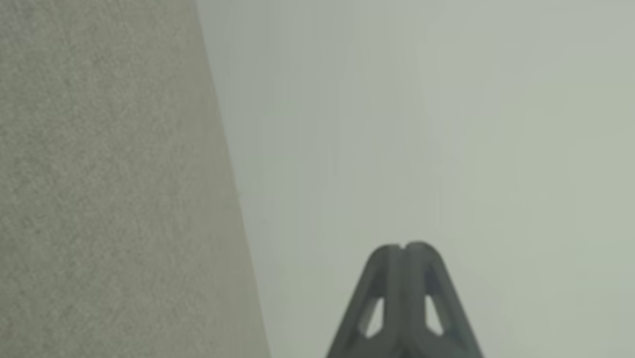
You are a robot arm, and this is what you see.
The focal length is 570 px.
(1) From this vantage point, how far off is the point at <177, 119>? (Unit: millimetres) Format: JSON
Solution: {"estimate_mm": 336}
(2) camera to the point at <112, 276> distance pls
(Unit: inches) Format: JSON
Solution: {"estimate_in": 10.5}
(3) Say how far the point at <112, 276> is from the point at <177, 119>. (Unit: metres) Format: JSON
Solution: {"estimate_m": 0.103}
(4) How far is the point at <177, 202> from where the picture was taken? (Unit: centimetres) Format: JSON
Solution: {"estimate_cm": 33.3}
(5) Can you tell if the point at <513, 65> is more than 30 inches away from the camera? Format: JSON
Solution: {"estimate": false}
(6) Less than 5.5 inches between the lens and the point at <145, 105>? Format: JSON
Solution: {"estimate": false}
